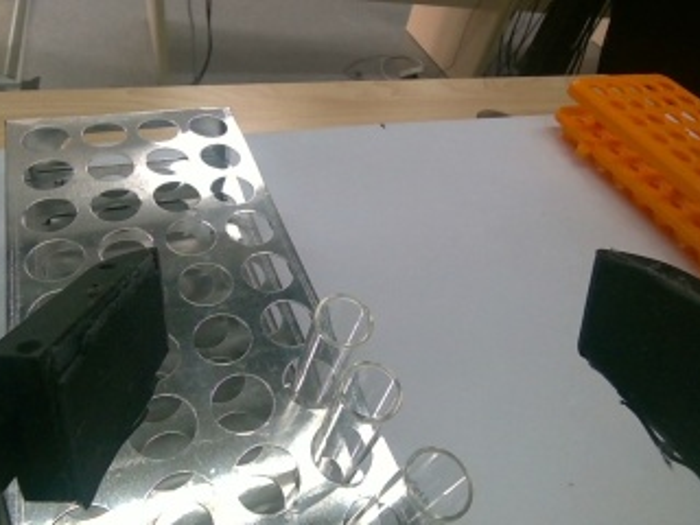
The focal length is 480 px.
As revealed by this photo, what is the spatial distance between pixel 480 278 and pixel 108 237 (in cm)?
21.8

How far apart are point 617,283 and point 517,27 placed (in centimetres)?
187.6

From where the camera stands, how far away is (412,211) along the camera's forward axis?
33.3 centimetres

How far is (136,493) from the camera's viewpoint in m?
0.121

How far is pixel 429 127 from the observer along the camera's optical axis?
1.338 ft

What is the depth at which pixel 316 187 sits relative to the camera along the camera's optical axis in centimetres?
32.7

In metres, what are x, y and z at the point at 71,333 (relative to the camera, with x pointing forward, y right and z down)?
(0.060, -0.036, 0.009)

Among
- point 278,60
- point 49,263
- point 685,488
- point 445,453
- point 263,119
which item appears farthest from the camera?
point 278,60

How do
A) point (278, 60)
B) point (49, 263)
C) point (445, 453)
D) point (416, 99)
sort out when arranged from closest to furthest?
point (49, 263) → point (445, 453) → point (416, 99) → point (278, 60)

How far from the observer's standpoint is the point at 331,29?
2037 millimetres

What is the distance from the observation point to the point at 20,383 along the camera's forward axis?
0.180ft

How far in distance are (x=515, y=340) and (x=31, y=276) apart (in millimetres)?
241

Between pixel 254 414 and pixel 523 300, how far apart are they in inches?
8.31

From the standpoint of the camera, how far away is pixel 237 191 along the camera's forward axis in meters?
0.203

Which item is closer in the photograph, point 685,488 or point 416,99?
point 685,488

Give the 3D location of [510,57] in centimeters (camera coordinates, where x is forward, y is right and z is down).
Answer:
(173.4, 57.5, -73.6)

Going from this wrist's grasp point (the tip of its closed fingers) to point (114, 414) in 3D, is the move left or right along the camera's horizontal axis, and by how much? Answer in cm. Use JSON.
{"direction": "left", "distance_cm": 3.8}

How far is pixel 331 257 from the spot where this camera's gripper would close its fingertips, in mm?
176

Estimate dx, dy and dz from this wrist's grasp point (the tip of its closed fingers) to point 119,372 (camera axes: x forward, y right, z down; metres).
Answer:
(-0.044, -0.038, 0.009)

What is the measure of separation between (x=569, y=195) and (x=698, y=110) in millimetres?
154

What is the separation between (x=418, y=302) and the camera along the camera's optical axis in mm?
281

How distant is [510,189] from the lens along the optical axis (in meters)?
0.375

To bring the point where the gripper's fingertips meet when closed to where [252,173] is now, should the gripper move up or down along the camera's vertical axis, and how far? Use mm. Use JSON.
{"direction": "up", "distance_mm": 48}

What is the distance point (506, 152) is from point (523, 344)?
0.194m

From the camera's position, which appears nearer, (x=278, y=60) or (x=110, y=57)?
(x=110, y=57)

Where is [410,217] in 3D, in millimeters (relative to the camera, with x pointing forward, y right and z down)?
(328, 41, -31)

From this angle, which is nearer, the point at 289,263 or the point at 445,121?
the point at 289,263
